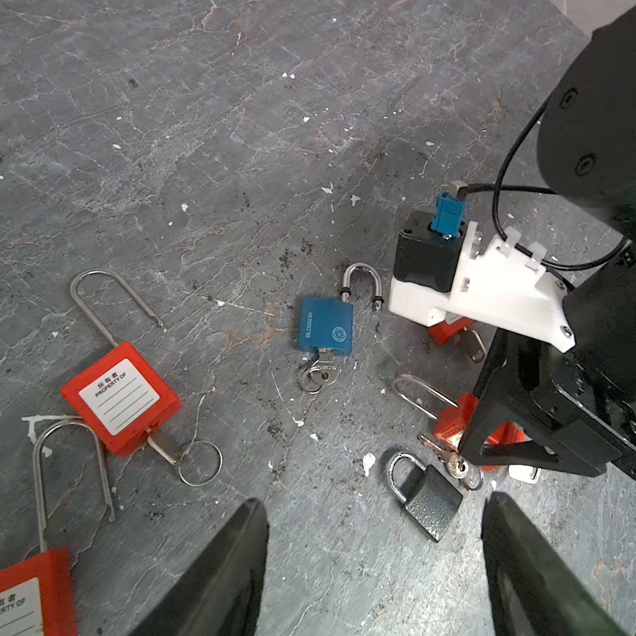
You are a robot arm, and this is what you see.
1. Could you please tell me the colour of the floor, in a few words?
Mottled grey
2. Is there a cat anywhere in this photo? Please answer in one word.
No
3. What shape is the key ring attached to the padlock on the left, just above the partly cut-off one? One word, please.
Circular
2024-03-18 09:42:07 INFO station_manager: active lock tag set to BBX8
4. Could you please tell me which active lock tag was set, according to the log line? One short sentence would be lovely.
The active lock tag was set to BBX8.
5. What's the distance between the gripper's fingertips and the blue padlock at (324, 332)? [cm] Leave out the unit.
17.4
